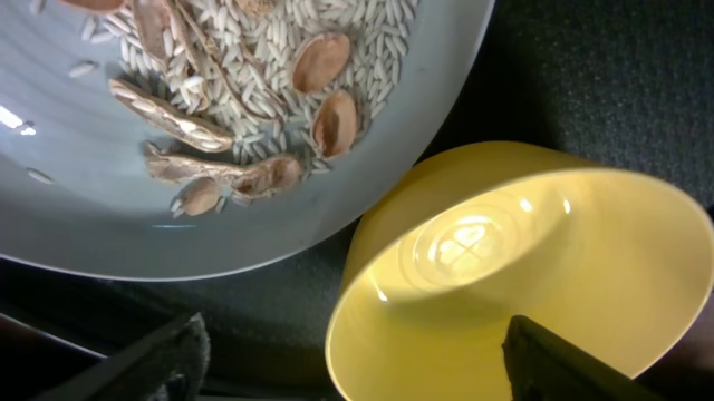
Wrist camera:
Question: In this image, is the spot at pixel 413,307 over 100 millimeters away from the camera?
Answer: yes

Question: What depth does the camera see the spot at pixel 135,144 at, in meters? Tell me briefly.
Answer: The z-distance from the camera to the spot at pixel 135,144 is 0.114 meters.

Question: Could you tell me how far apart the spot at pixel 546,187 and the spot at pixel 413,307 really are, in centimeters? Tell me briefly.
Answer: Straight-line distance, the spot at pixel 546,187 to the spot at pixel 413,307: 7.7 centimeters.

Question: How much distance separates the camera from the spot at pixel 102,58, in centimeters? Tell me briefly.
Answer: The range from the camera to the spot at pixel 102,58 is 9.9 centimeters.

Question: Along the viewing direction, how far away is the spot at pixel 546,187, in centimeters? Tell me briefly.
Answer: Seen from the camera, the spot at pixel 546,187 lies at a depth of 14.0 centimeters.

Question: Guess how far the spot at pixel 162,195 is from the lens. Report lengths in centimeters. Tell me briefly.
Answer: From the lens, the spot at pixel 162,195 is about 12.5 centimeters away.

